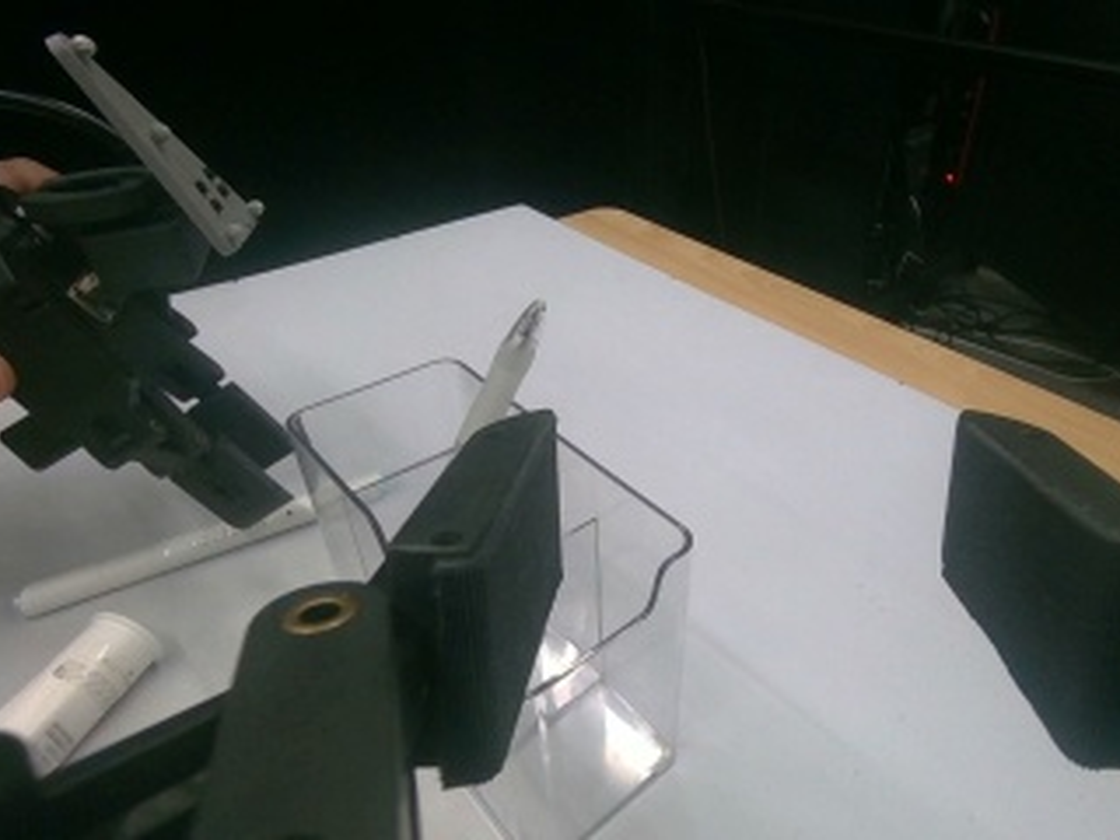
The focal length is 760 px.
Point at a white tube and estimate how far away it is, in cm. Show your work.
Location: (68, 698)
Edge pixels: (51, 663), (103, 715)
Apparent span = sqrt((103 - 51)^2 + (715 - 663)^2) = 74 px
Physical span: about 2.4 cm
Distance = focal length * physical span / apparent span = 760 * 2.4 / 74 = 24.6 cm
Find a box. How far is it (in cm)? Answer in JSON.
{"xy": [376, 435], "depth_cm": 26.2}
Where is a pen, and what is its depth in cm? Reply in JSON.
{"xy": [519, 344], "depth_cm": 23.8}
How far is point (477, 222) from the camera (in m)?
0.659
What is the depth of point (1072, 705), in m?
0.074
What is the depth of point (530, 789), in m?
0.199
